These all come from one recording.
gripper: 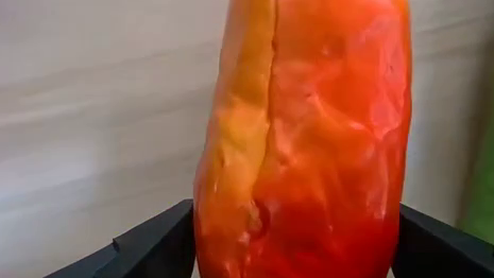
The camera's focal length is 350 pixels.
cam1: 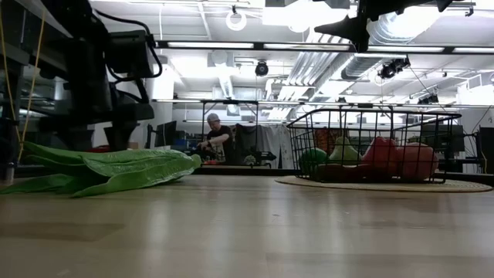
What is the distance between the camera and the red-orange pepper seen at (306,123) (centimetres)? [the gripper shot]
8 centimeters.
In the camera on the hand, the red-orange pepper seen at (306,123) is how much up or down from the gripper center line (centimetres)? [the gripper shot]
4 centimeters up.
